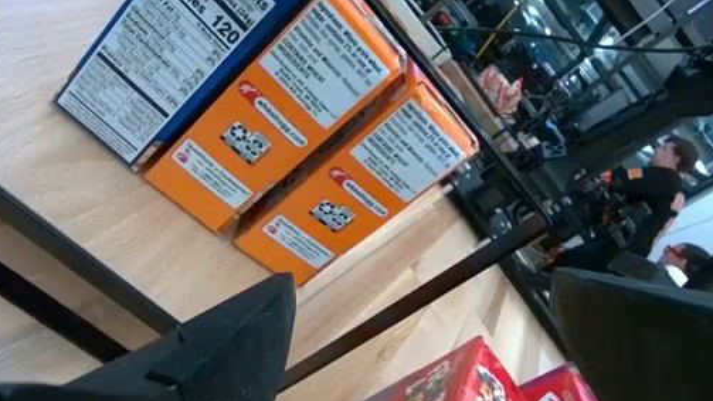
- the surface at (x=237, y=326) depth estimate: 79 mm
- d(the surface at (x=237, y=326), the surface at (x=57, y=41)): 203 mm
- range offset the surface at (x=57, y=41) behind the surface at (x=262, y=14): 55 mm
